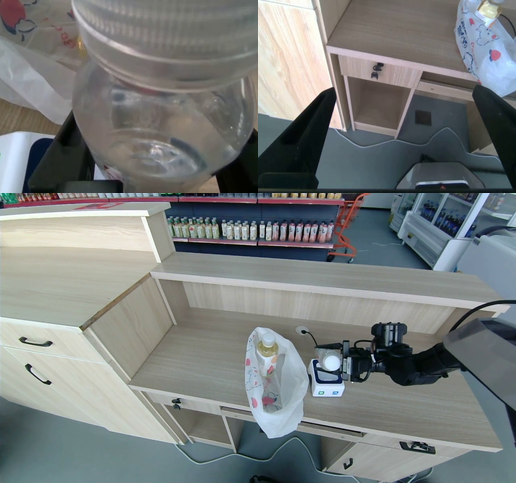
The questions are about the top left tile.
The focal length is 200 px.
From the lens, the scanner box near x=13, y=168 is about 158 mm away.
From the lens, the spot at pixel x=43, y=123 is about 222 mm away.
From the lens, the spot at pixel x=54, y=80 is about 220 mm away.
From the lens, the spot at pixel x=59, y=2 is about 279 mm away.
